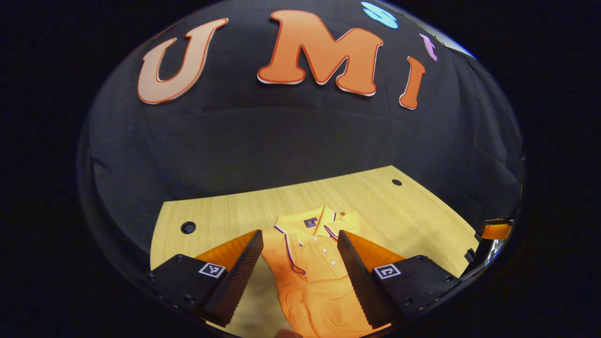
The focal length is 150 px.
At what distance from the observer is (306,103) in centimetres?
39.5

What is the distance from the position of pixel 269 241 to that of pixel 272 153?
298 millimetres

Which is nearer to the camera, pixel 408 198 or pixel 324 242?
pixel 324 242

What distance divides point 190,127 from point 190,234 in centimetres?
35.3

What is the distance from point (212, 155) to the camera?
39.6 cm

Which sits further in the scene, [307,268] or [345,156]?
[345,156]

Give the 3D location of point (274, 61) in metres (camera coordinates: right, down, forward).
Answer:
(-0.064, -0.317, 0.279)

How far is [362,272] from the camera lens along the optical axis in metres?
0.072

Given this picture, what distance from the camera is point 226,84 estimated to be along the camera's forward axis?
0.940 ft

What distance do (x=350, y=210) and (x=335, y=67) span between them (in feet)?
1.669

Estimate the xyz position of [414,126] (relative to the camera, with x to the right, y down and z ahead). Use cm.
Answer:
(63.9, -28.5, 62.7)

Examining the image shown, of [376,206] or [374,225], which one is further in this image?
[376,206]

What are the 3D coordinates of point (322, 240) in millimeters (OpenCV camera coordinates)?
(60, 206, 356)

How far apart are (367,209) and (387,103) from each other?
1.560 feet

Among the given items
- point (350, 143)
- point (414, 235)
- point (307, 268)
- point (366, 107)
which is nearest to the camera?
point (307, 268)

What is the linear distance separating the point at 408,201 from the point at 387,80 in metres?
0.553

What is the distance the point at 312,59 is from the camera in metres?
0.298

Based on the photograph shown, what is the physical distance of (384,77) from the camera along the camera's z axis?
0.387 m

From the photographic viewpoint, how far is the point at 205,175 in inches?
16.74

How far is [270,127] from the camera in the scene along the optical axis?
0.411m

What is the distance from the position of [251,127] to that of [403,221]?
59.0 centimetres

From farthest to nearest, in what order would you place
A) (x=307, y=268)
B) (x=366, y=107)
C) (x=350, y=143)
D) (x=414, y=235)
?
1. (x=350, y=143)
2. (x=366, y=107)
3. (x=414, y=235)
4. (x=307, y=268)

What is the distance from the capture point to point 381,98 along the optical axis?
45.0 centimetres
